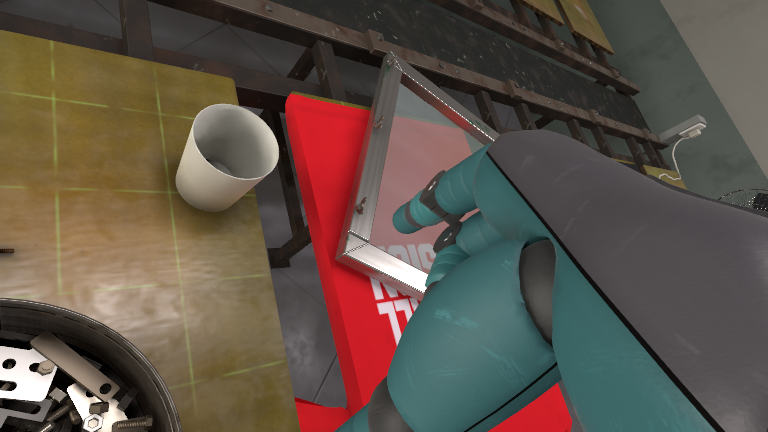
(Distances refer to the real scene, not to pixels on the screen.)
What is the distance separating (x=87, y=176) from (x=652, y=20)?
11.290 feet

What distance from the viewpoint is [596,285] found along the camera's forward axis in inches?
2.55

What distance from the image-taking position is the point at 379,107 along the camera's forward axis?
0.73m

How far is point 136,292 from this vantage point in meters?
0.42

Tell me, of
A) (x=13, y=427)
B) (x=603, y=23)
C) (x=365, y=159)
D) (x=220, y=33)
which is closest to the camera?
(x=13, y=427)

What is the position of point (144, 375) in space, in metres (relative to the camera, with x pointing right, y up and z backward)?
(-0.189, -0.126, -0.344)

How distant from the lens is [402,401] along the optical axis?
0.09 m

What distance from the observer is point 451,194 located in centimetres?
15.4

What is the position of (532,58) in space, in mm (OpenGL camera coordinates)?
(508, 539, -1490)

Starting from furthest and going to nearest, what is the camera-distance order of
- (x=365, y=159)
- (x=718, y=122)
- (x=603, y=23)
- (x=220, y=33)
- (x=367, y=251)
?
(x=603, y=23) → (x=718, y=122) → (x=220, y=33) → (x=365, y=159) → (x=367, y=251)

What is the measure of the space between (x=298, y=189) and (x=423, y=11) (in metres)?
0.93

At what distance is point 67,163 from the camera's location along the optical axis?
1.429 feet

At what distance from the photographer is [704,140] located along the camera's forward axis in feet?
8.74

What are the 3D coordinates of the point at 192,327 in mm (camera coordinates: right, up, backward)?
(-195, -113, -443)

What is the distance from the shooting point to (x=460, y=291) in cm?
8.5

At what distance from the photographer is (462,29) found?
124.3 cm

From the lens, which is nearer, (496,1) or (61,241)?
(61,241)

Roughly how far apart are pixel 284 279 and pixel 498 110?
90.32 inches

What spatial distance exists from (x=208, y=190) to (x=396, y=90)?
43.8cm

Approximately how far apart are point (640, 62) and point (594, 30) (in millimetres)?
1221

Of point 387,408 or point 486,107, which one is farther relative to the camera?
point 486,107

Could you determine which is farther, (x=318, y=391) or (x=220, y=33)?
(x=220, y=33)

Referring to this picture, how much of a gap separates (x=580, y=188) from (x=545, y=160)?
0.02 meters
